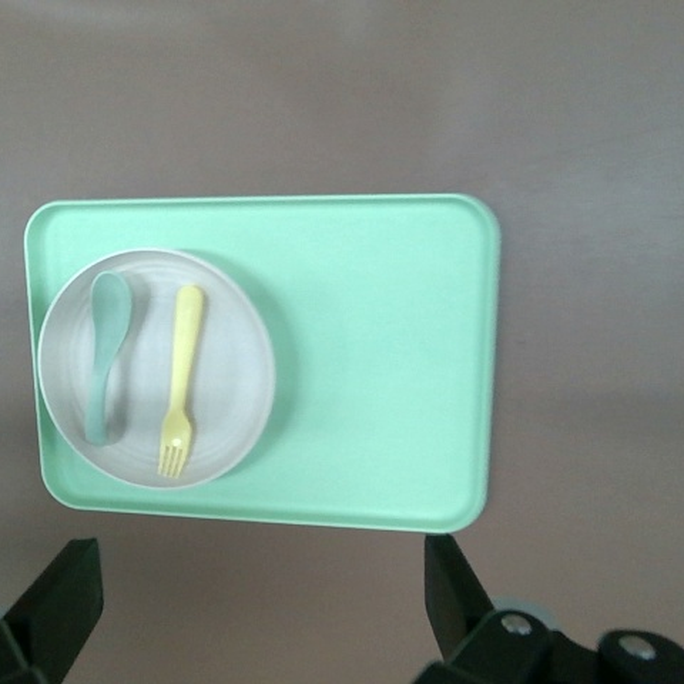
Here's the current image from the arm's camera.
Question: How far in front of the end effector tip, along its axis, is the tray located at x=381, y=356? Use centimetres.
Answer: 27.6 centimetres

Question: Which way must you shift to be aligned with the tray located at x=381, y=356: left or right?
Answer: right

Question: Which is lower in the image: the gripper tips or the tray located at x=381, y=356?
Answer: the gripper tips

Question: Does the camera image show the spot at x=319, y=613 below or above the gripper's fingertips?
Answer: below

